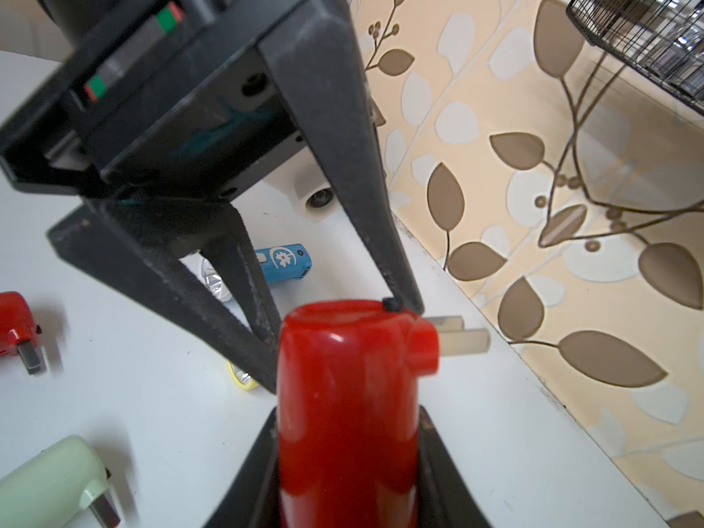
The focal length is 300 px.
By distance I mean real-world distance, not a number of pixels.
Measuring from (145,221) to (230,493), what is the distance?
7.4cm

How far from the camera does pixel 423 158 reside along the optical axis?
56.1 cm

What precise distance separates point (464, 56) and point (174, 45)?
54.8 centimetres

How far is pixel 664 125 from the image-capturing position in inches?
13.87

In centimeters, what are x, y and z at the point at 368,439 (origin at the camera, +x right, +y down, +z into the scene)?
(0.4, 3.6, 6.7)

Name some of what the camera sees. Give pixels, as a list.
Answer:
- plug (463, 338)

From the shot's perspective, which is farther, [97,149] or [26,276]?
[26,276]

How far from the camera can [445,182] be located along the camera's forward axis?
1.776 feet

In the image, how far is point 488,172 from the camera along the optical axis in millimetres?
491

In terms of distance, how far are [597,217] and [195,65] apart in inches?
19.90

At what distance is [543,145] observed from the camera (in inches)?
17.13

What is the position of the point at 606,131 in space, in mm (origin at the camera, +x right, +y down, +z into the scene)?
(332, -161, 387)

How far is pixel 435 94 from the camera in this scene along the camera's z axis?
1.724 ft

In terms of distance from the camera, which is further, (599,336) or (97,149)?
(599,336)

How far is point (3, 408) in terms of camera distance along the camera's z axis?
0.588 ft

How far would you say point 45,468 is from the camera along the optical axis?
0.502 ft

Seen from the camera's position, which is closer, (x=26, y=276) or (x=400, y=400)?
(x=400, y=400)

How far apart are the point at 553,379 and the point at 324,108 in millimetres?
565
